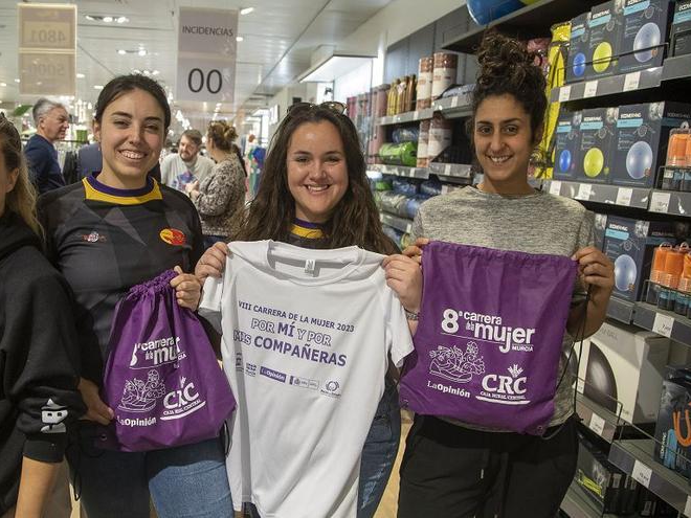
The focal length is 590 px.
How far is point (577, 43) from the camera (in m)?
2.41
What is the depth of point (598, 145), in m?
2.34
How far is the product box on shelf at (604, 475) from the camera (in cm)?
238.3
